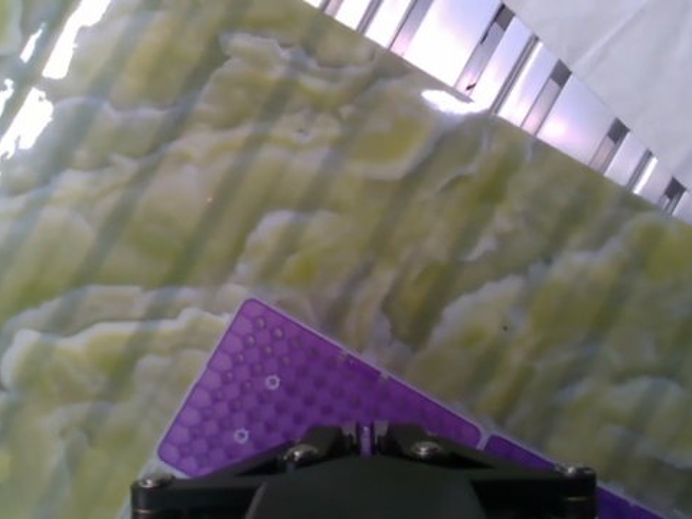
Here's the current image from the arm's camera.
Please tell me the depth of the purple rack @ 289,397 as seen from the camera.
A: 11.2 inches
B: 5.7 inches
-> A
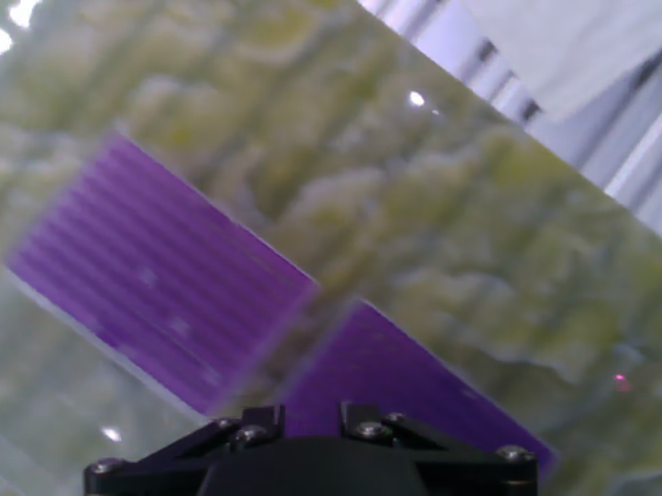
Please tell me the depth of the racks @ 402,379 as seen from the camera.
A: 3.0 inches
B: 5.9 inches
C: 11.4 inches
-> C
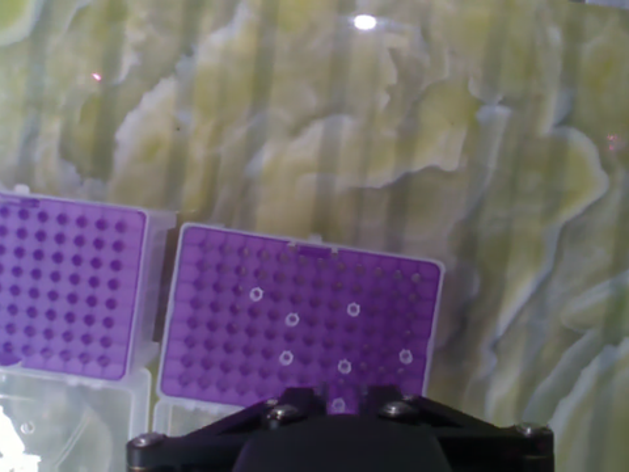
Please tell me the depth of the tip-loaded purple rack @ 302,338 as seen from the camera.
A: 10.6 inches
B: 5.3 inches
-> A
